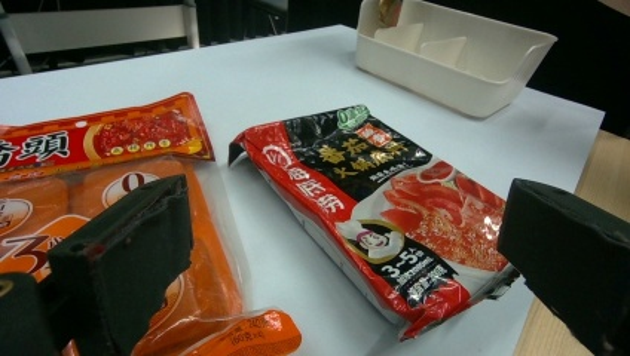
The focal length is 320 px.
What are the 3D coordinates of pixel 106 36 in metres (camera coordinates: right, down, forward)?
(-0.967, -0.659, 1.480)

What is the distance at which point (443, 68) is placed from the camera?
391 mm

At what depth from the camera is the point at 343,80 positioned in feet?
1.474

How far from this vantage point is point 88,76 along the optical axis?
1.204 feet

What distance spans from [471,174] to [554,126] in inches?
8.21

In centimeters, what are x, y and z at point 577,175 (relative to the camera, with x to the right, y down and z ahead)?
(26.5, -0.3, 32.4)

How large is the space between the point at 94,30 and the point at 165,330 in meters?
1.750

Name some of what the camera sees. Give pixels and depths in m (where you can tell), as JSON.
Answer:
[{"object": "red packet", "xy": [112, 138], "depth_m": 0.258}, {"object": "red-and-black hotpot packet", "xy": [372, 200], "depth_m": 0.219}, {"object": "white divided bin", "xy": [476, 73]}, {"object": "orange see-through packet", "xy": [211, 279]}]

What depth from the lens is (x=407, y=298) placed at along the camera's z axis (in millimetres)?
150

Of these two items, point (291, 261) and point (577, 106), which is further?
point (577, 106)

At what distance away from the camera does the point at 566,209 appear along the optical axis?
6.9cm

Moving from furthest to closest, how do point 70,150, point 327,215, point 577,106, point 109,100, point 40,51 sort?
point 40,51, point 577,106, point 109,100, point 70,150, point 327,215

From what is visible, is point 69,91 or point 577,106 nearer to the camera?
point 69,91

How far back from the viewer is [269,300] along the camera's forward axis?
0.178m

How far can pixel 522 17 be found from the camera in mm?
590

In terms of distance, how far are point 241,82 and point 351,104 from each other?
14.0cm

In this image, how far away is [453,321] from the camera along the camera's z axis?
181 millimetres

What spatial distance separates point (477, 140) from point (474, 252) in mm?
224
